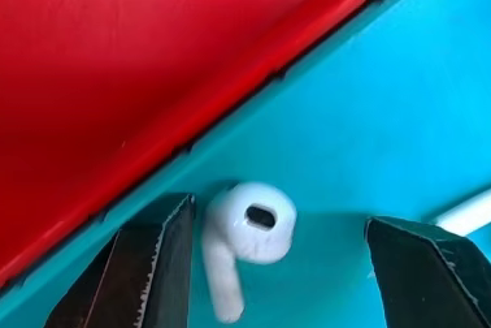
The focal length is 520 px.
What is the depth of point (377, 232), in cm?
10.1
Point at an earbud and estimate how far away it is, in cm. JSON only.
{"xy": [250, 220], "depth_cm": 9.7}
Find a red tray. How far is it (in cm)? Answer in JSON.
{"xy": [13, 93], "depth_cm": 9.4}
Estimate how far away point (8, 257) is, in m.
0.074
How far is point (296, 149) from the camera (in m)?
0.099
